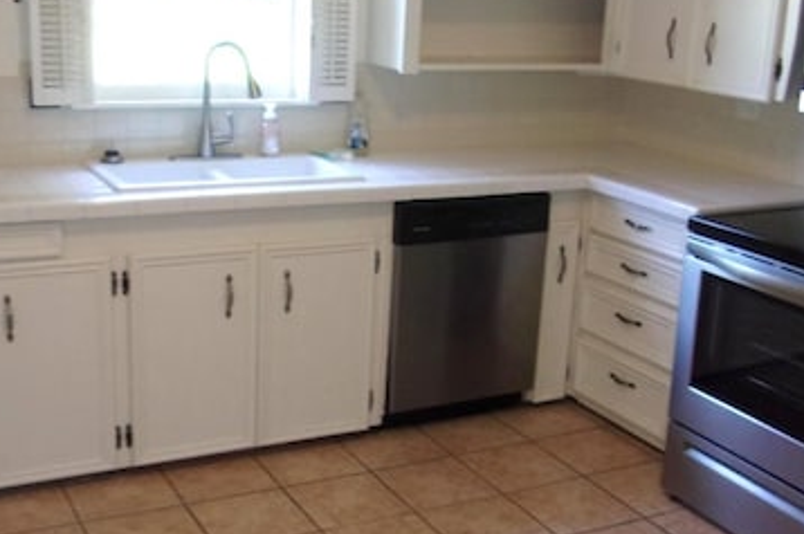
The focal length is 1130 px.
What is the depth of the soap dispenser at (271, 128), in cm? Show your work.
Endpoints: (270, 101), (270, 156)
Physical size ≈ 19.4 cm
Size in pixels = 156 - 101 = 55 px
Depth = focal length · physical size / size in pixels = 1130 · 19.4 / 55 = 398.6 cm
